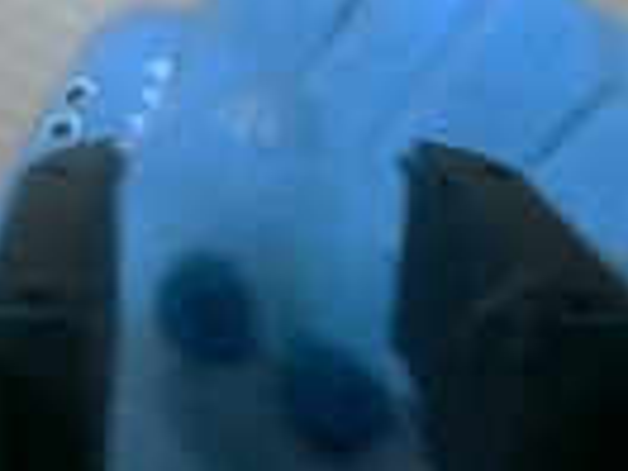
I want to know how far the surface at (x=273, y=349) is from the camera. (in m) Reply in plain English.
Measured from the camera, the surface at (x=273, y=349) is 0.104 m away.
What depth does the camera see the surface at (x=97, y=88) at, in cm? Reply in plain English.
The estimated depth of the surface at (x=97, y=88) from the camera is 14.8 cm.
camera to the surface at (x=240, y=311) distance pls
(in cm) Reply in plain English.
The surface at (x=240, y=311) sits 10.5 cm from the camera.
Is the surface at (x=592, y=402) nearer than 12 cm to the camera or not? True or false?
True.
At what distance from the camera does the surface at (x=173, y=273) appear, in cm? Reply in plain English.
Along the camera's viewing axis, the surface at (x=173, y=273) is 10.8 cm out.
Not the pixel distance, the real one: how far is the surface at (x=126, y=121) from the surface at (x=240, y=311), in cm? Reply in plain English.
The vector from the surface at (x=126, y=121) to the surface at (x=240, y=311) has a length of 4.7 cm.
